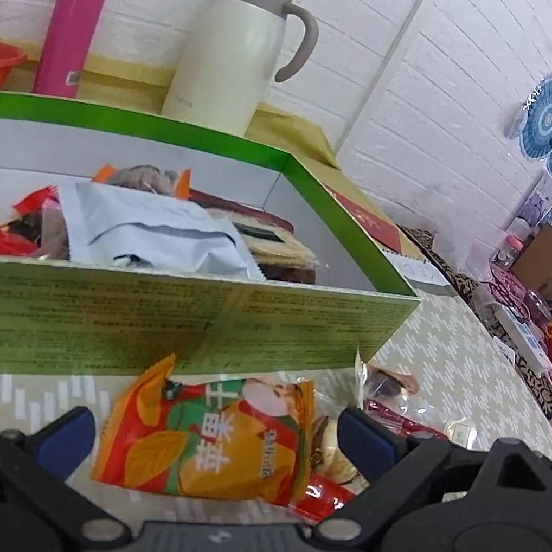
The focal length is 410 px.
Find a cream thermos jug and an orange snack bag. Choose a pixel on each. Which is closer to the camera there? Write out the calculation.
Cream thermos jug: at (232, 50), depth ≈ 45.4 cm
Orange snack bag: at (236, 439), depth ≈ 17.6 cm
Comparison: 17.6 < 45.4
Closer to the camera: orange snack bag
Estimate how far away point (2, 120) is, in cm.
25.8
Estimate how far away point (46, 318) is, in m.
0.155
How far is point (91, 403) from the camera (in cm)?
18.2
